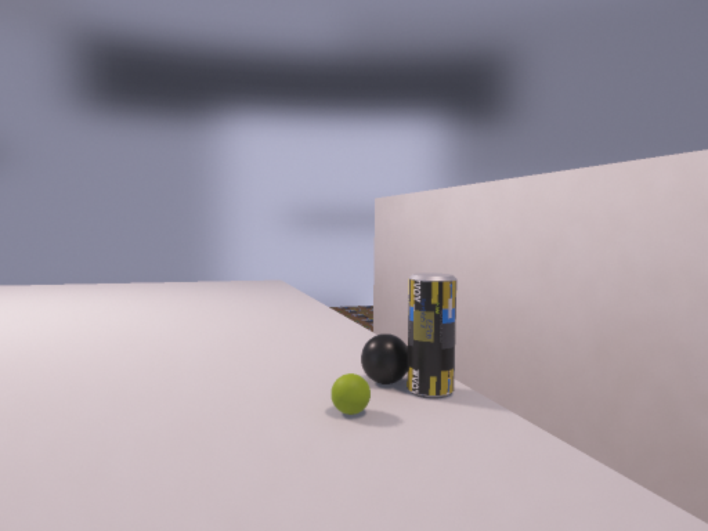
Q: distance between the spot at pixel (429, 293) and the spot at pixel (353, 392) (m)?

~0.134 meters

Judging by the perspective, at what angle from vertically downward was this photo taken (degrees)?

~86°

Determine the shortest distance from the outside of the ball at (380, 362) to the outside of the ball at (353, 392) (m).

~0.060 meters

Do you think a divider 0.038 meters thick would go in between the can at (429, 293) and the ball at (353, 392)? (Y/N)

Y

